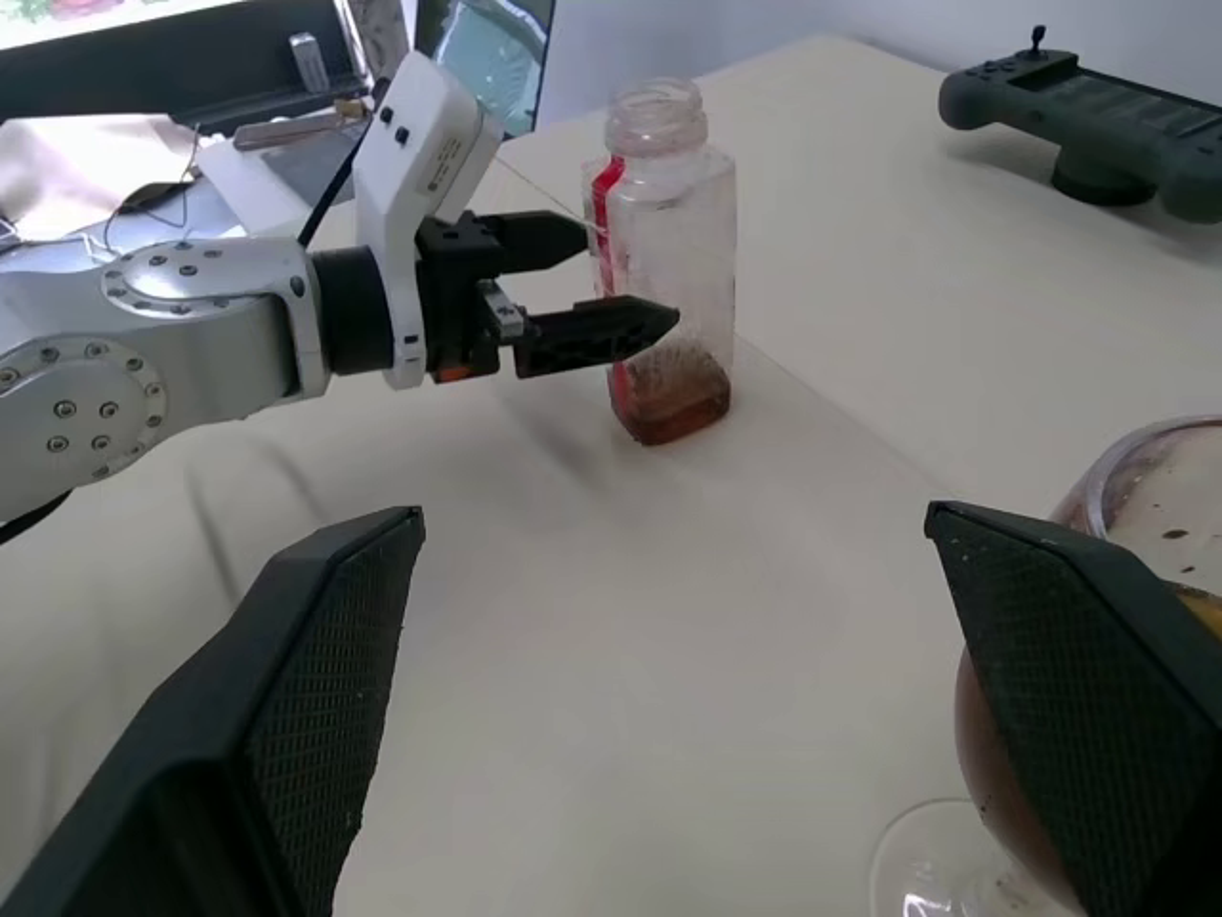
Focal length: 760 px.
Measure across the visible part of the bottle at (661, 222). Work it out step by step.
Real size ≈ 15.9 cm
Edge pixels: (654, 81), (673, 440)
Size in pixels = sqrt((673 - 654)^2 + (440 - 81)^2) = 360 px
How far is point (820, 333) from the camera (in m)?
0.424
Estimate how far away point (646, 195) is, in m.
0.296
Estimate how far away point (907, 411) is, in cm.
37.2
